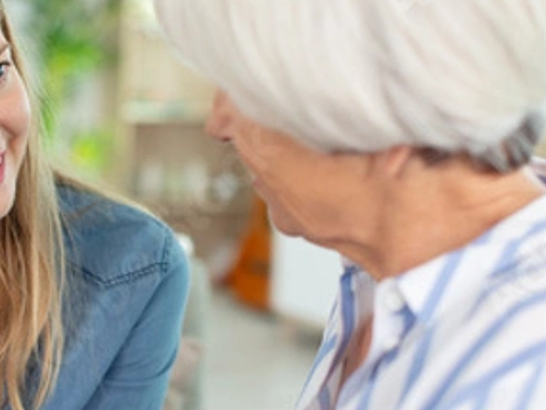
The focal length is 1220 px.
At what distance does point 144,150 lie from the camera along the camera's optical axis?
648 centimetres

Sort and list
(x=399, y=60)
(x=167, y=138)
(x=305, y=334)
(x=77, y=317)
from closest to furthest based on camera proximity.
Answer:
(x=399, y=60) < (x=77, y=317) < (x=305, y=334) < (x=167, y=138)

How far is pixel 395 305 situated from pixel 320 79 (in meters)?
0.18

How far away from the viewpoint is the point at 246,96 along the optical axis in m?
0.82

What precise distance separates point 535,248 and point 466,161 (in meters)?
0.07

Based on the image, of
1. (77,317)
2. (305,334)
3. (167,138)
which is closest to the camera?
(77,317)

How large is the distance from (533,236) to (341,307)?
0.25 metres

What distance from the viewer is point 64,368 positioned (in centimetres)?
140

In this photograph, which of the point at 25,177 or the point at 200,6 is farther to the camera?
the point at 25,177

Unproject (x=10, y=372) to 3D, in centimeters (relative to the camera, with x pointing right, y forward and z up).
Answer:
(-30, 136, -19)

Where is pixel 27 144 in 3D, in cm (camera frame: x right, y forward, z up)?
(-29, 144, 7)

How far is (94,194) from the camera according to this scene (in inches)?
61.1

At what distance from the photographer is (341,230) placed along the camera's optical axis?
89cm

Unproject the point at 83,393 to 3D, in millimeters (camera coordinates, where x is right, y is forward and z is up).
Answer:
(-221, 1408, -220)

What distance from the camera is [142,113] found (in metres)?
6.16

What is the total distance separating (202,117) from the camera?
20.7 ft

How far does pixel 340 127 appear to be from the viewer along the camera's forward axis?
2.64 feet

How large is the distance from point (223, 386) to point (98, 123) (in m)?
2.53

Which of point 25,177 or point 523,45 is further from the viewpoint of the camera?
point 25,177

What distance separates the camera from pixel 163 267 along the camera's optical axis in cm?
144

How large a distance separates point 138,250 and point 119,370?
147 mm

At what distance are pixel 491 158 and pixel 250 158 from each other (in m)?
0.17

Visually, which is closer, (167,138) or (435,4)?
(435,4)
